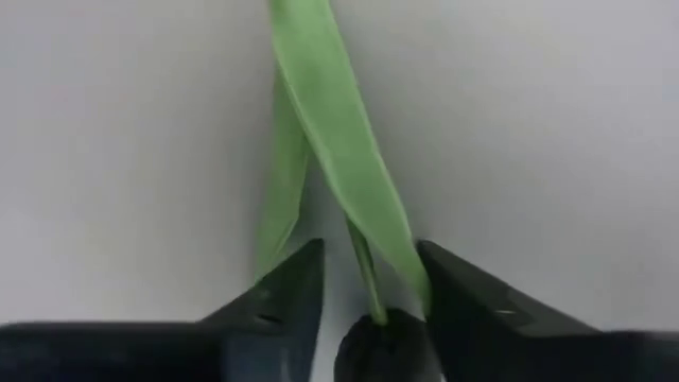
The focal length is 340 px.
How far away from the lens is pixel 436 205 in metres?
0.097

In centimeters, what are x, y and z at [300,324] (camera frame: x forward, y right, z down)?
(6.9, -0.8, 2.6)

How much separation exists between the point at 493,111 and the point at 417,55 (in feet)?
0.077

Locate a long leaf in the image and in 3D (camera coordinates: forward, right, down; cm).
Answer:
(350,159), at (8.5, 0.2, -0.8)

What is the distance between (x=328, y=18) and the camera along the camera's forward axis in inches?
3.21

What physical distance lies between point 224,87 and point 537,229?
95 millimetres

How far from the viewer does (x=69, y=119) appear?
0.339 ft

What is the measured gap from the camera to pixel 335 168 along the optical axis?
0.085 m

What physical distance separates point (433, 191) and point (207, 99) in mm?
68

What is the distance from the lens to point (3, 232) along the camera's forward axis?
0.126m

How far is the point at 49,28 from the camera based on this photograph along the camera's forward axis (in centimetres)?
9.3

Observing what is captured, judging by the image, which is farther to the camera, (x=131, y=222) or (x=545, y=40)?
(x=131, y=222)

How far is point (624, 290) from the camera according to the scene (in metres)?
0.099

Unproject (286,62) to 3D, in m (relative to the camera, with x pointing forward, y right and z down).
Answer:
(0.080, -0.013, -0.031)

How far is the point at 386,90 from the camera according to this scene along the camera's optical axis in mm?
87

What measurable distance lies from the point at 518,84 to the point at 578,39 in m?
0.015

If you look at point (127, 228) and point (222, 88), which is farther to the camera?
point (127, 228)

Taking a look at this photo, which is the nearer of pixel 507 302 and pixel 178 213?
pixel 507 302
